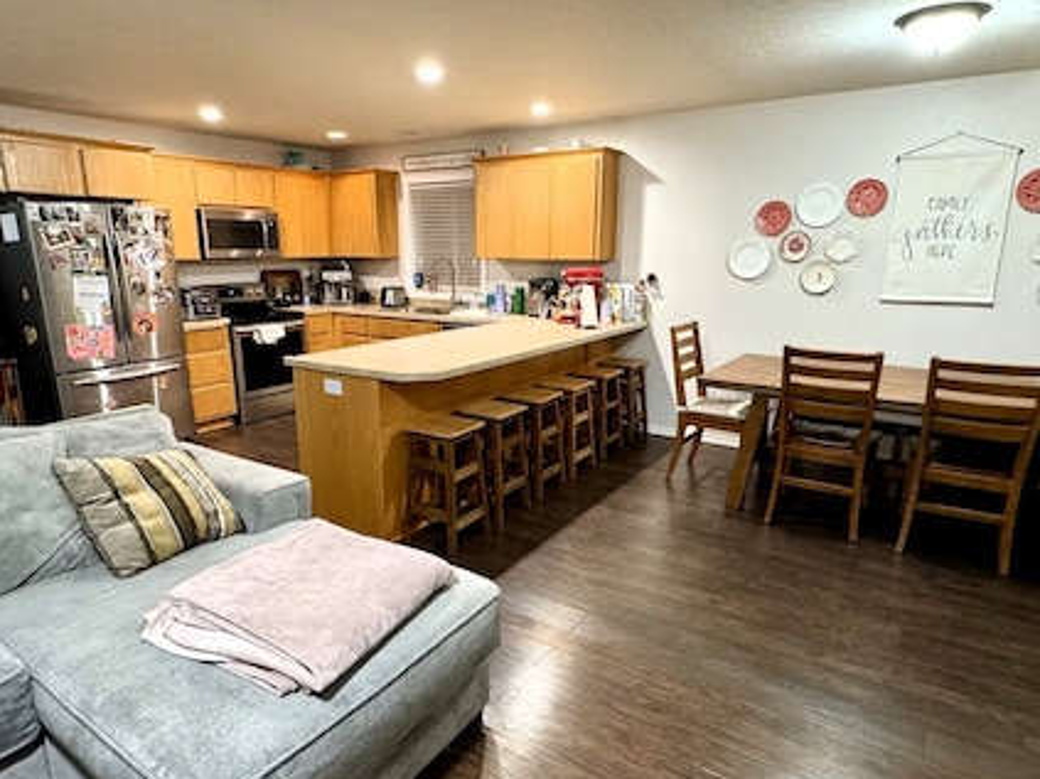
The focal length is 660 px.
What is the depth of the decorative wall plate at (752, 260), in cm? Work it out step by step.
Edge pixels: (726, 260), (773, 260)
True span ~ 32.9 cm
Apparent span = 773 - 726 = 47 px
Depth = focal length * true span / apparent span = 660 * 32.9 / 47 = 462.0 cm
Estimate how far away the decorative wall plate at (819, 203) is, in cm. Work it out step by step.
Edge pixels: (795, 205), (844, 205)
True span ~ 32.7 cm
Apparent span = 844 - 795 = 49 px
Depth = focal length * true span / apparent span = 660 * 32.7 / 49 = 440.4 cm
